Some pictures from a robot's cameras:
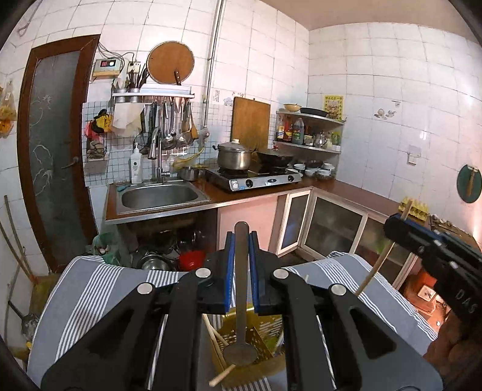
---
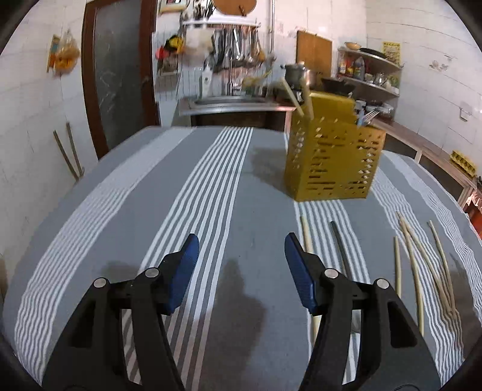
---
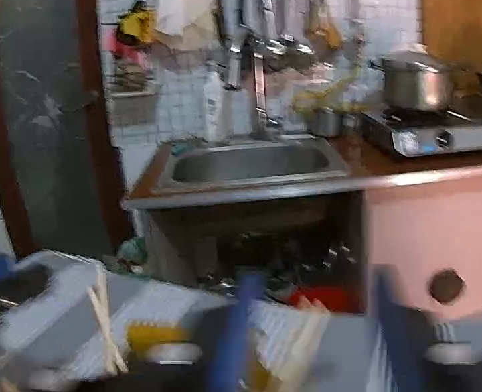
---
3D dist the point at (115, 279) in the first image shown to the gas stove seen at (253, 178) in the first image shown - 39.6 in
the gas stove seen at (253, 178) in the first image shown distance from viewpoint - 48.5 in
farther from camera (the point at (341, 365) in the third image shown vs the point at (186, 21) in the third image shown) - the point at (186, 21) in the third image shown
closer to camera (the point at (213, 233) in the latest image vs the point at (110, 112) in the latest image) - the point at (213, 233) in the latest image
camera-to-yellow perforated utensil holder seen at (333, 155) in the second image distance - 9.5 in
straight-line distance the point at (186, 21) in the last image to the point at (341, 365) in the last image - 44.9 in
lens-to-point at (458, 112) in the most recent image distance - 47.7 in
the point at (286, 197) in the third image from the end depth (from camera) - 54.2 in
